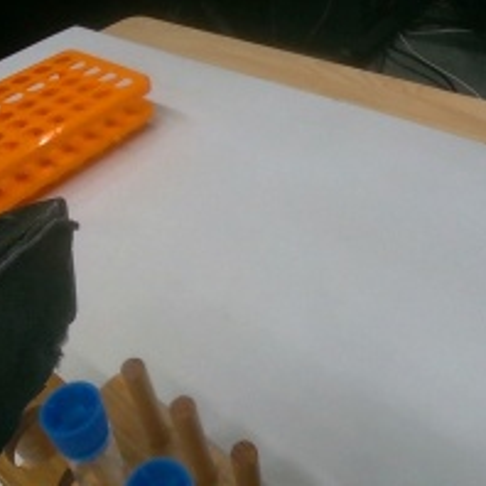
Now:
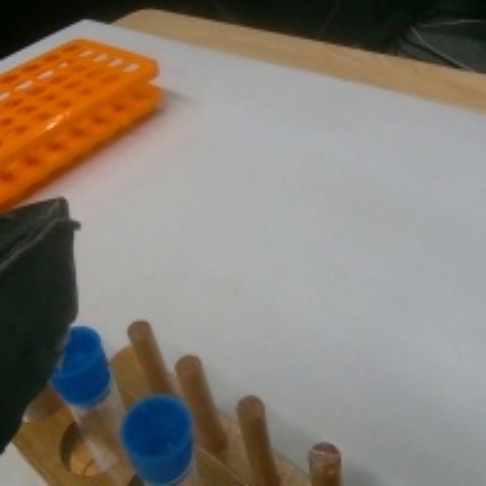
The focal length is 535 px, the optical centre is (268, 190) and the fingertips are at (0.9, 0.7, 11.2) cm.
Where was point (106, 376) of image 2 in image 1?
[105, 431]
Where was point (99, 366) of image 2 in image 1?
[98, 424]
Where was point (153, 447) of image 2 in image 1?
out of view
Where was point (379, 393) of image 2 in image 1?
[368, 424]
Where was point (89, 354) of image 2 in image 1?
[89, 410]
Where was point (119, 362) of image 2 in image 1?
[110, 392]
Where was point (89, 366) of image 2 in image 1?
[88, 426]
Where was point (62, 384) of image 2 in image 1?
[61, 440]
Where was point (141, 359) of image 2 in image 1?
[135, 399]
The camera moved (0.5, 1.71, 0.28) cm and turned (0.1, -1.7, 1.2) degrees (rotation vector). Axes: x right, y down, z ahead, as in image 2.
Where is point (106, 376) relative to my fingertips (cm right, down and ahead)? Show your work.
Match in image 1: (105, 431)
Lens distortion: small
With the camera's turn undone = (105, 431) rotated by (-0.1, 1.7, -1.2) degrees = (127, 433)
Parallax in y = 433 − 376 = 57 px
Pixels from centre = 433 − 190 = 243 px
Depth = (focal length × move down − pixels from centre × move ahead) ÷ parallax = (535 × 1.71 − 243 × 0.28) ÷ 57 = (914.85 − 68.04) ÷ 57 = 846.81 ÷ 57 = 14.9 cm
Right of the camera = (x − centre x) × depth ÷ focal length = (106 − 268) × 14.9 ÷ 535 = -4.5 cm
Down from the camera = (y − centre y) × depth ÷ focal length = (376 − 190) × 14.9 ÷ 535 = 5.2 cm
Offset = (right, down, depth) − fingertips = (-4.5, 5.2, 14.9) − (0.9, 0.7, 11.2) = (-5.4, 4.5, 3.7) cm
Between the fingers? no
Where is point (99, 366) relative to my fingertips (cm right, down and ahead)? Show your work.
Match in image 1: (98, 424)
Lens distortion: small
With the camera's turn undone = (98, 424) rotated by (-0.1, 1.7, -1.2) degrees = (120, 426)
Parallax in y = 426 − 366 = 60 px
Pixels from centre = 426 − 190 = 236 px
Depth = (focal length × move down − pixels from centre × move ahead) ÷ parallax = (535 × 1.71 − 236 × 0.28) ÷ 60 = (914.85 − 66.08) ÷ 60 = 848.77 ÷ 60 = 14.1 cm
Right of the camera = (x − centre x) × depth ÷ focal length = (99 − 268) × 14.1 ÷ 535 = -4.5 cm
Down from the camera = (y − centre y) × depth ÷ focal length = (366 − 190) × 14.1 ÷ 535 = 4.6 cm
Offset = (right, down, depth) − fingertips = (-4.5, 4.6, 14.1) − (0.9, 0.7, 11.2) = (-5.4, 3.9, 2.9) cm
Between the fingers? no
